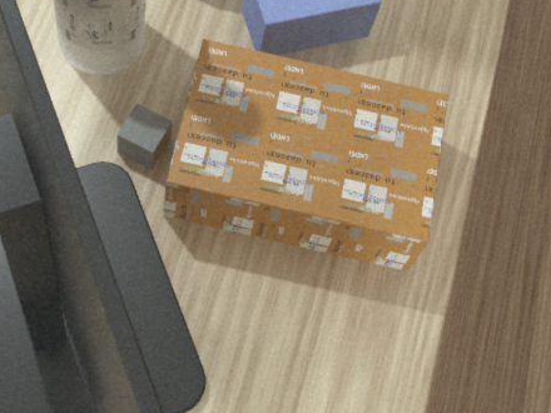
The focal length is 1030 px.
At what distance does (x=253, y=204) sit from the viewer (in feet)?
2.614

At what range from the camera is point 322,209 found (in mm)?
797

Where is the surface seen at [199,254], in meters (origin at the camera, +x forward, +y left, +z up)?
(0.842, 0.062, -0.039)

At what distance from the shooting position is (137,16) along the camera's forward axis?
0.843 metres

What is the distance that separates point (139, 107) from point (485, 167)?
705mm

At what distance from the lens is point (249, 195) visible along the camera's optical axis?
31.25 inches

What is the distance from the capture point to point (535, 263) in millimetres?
1044

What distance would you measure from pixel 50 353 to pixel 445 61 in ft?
1.437

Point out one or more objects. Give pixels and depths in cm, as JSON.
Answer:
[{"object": "box", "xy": [307, 155], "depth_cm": 81.4}]

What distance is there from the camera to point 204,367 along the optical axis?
80.6 cm

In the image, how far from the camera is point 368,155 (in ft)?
2.693

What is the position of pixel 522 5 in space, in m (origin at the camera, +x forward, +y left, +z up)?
(1.505, -0.359, 0.292)

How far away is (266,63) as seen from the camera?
33.16 inches

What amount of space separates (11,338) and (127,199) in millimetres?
144
